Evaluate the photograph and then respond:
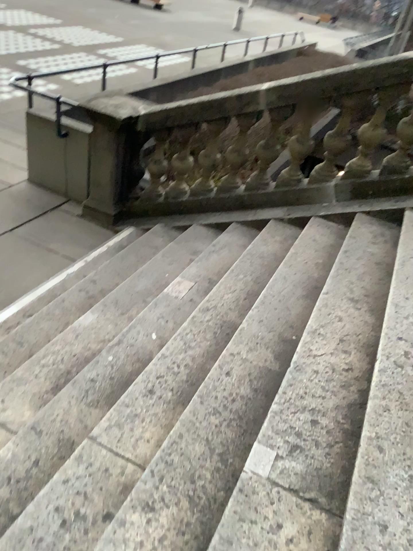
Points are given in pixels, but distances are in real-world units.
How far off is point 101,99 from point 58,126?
2.69 feet

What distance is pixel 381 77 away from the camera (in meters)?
3.25

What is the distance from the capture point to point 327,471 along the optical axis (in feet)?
5.12

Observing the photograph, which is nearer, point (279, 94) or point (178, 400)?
point (178, 400)

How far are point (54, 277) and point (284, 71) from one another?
2.46m

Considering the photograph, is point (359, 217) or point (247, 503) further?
point (359, 217)

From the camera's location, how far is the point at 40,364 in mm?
2516

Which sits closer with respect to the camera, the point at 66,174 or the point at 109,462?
the point at 109,462

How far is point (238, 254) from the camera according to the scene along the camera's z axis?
341cm

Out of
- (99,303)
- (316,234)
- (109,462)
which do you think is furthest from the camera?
(316,234)

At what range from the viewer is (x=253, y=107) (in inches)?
147

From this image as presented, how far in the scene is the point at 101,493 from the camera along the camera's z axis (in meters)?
1.65

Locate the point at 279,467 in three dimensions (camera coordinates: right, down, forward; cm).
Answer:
(25, 67, 154)

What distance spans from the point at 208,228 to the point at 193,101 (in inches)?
42.8

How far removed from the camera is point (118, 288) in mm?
3250

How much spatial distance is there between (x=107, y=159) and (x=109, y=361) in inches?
96.7

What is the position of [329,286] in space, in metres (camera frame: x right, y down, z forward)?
(0.69, 0.09, 2.56)

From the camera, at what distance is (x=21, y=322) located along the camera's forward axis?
305 cm

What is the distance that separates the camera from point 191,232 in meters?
4.06

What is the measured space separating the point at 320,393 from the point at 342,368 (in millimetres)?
210

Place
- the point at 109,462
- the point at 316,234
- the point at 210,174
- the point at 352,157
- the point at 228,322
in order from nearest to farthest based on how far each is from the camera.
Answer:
the point at 109,462 → the point at 228,322 → the point at 316,234 → the point at 352,157 → the point at 210,174

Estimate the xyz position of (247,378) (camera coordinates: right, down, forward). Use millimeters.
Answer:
(189, 495, 2064)

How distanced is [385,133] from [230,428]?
8.73 ft
